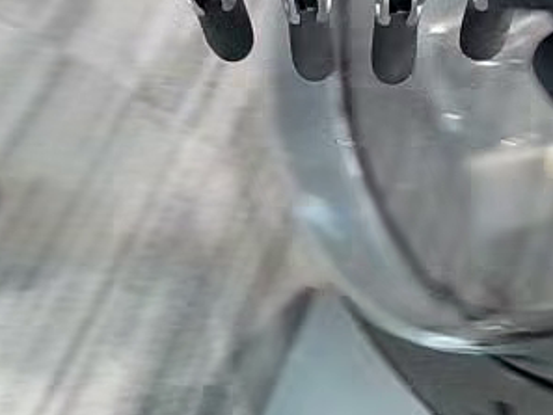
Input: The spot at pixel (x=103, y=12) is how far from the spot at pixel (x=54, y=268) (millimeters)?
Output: It comes to 260 millimeters.
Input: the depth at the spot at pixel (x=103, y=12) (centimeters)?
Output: Depth: 61.7 centimeters.
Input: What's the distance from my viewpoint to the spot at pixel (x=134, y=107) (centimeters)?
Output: I'd say 63.0 centimeters.
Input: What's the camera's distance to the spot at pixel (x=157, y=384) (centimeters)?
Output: 64.3 centimeters, roughly.
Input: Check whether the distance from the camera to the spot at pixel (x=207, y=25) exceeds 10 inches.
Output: no
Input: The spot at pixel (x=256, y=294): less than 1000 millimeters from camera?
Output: yes
